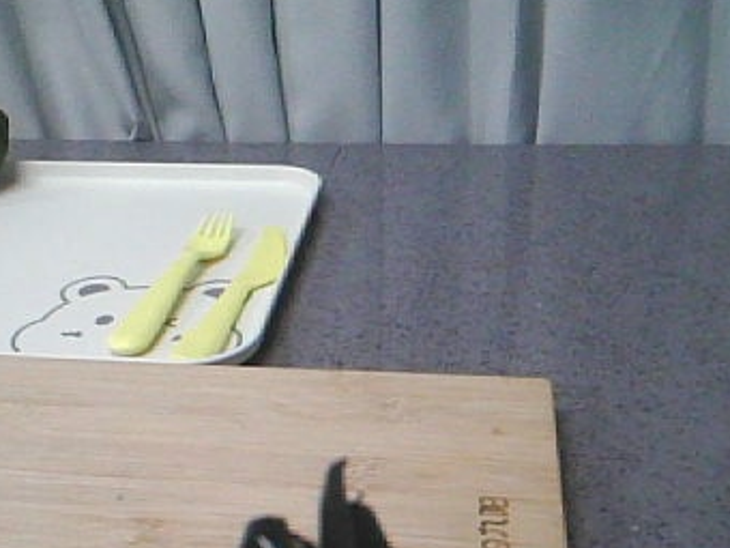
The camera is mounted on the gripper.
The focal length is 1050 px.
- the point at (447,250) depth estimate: 610 millimetres.
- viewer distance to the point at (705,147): 762 millimetres.
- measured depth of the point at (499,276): 580 millimetres.
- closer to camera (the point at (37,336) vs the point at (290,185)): The point at (37,336).
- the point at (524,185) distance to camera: 703 millimetres.
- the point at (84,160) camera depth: 769 millimetres.
